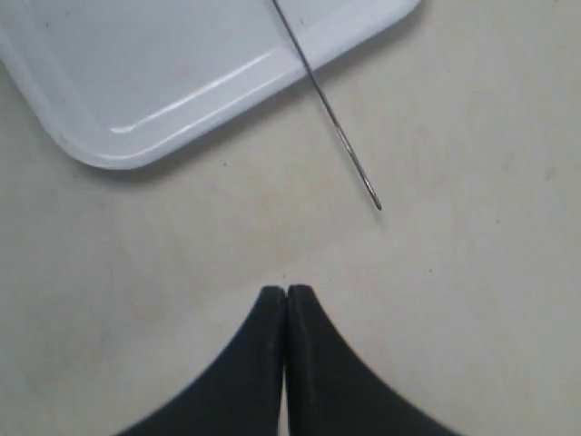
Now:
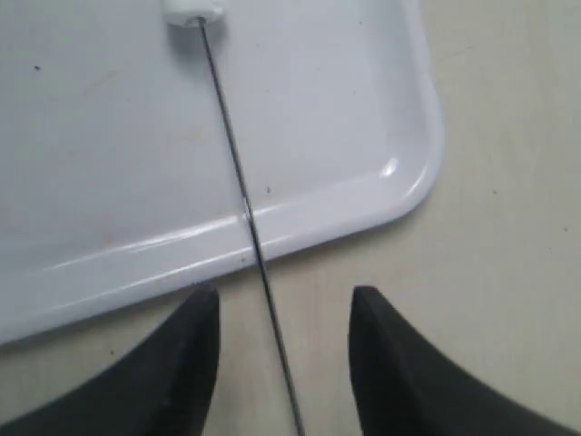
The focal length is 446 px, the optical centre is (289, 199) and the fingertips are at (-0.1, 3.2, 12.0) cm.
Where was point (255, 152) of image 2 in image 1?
out of view
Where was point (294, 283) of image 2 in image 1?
[341, 89]
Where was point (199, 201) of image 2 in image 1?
[254, 38]
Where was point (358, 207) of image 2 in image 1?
[374, 13]
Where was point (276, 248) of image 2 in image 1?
[320, 59]
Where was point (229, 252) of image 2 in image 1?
[285, 71]
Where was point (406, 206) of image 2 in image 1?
[410, 5]
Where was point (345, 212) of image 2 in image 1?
[365, 19]
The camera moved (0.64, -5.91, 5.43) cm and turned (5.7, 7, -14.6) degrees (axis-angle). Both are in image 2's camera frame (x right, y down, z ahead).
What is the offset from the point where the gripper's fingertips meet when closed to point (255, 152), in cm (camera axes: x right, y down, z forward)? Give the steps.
In image 1: out of view, so can't triangulate
Depth ≈ 16.3 cm
Right of the camera = (x − centre x) × depth ÷ focal length = (255 − 289) × 16.3 ÷ 446 = -1.2 cm
Down from the camera = (y − centre y) × depth ÷ focal length = (152 − 199) × 16.3 ÷ 446 = -1.7 cm
From the fingertips = (right, down, depth) − fingertips = (-1.2, -1.7, 16.3) − (-0.1, 3.2, 12.0) = (-1.1, -4.9, 4.3) cm
Between the fingers? no
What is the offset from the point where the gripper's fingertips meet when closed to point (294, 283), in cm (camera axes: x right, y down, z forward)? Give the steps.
In image 1: (341, 89)
Lens distortion: small
With the camera's turn undone = (341, 89) rotated by (-5.7, -7, 14.6) degrees = (306, 145)
Disparity in y = 145 − 283 = -138 px
Pixels from centre = 145 − 199 = -54 px
Depth = (focal length × move down − pixels from centre × move ahead) ÷ disparity = (446 × (-5.91) − (-54) × 5.43) ÷ (-138) = (-2635.86 − (-293.22)) ÷ (-138) = -2342.64 ÷ (-138) = 17.0 cm
Right of the camera = (x − centre x) × depth ÷ focal length = (294 − 289) × 17.0 ÷ 446 = 0.2 cm
Down from the camera = (y − centre y) × depth ÷ focal length = (283 − 199) × 17.0 ÷ 446 = 3.2 cm
From the fingertips = (right, down, depth) − fingertips = (0.2, 3.2, 17.0) − (-0.1, 3.2, 12.0) = (0.3, 0.0, 5.0) cm
Between the fingers? no
